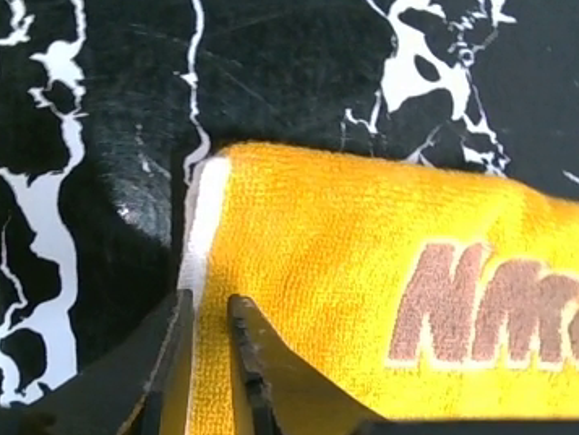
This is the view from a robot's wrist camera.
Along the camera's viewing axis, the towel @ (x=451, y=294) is 17cm out.
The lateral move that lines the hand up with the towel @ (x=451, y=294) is 7cm to the right.
